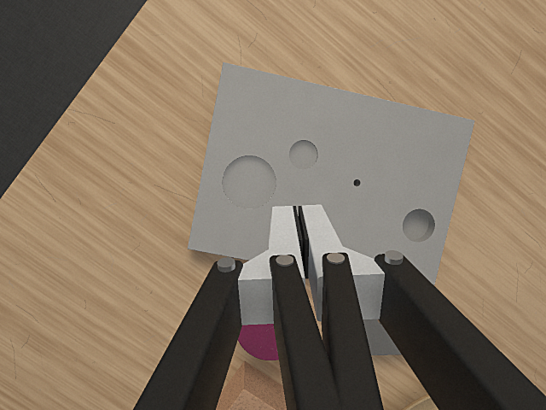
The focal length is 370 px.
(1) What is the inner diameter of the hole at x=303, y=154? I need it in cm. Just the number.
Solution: 2.4
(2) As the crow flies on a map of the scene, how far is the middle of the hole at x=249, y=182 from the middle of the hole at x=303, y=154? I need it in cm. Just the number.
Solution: 5.1
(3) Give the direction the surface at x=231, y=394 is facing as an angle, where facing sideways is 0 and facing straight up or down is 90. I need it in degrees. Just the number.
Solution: 0
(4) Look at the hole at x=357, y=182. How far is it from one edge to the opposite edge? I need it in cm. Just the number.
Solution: 0.6
